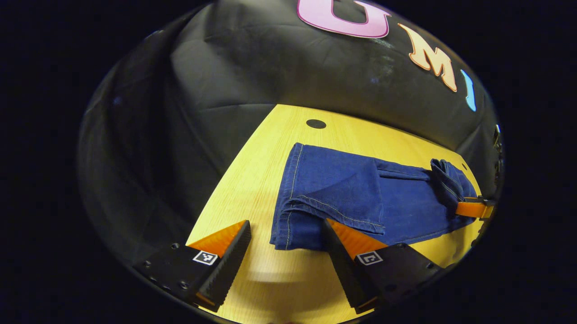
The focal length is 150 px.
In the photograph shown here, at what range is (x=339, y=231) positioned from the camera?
109 mm

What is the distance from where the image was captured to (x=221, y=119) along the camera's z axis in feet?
1.402

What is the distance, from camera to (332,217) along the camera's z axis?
0.495 ft

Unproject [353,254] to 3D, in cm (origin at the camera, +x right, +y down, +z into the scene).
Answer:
(4.4, 6.8, 7.1)

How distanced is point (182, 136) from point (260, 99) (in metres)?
0.311

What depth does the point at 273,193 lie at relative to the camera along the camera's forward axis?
184 millimetres

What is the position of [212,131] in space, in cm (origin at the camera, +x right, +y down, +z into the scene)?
(-27.1, -13.9, 45.7)

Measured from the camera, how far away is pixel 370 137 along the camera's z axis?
322 millimetres

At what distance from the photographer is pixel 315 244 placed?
129mm

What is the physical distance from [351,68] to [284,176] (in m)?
0.359

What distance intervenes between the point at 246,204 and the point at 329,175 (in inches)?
4.98

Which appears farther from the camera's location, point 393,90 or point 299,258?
point 393,90

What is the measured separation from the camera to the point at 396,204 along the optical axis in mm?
171

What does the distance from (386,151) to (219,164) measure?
601 millimetres

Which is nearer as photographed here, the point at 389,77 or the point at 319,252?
the point at 319,252

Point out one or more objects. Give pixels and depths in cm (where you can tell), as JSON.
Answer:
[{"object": "yellow wooden table", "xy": [270, 148], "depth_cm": 25.0}, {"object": "waist", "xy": [444, 177]}, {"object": "cuffs", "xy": [288, 211], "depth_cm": 15.4}, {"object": "jeans", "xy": [336, 180], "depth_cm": 20.3}]

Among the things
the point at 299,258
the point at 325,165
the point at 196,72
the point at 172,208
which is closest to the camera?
the point at 299,258

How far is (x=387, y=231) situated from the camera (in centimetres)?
13.8
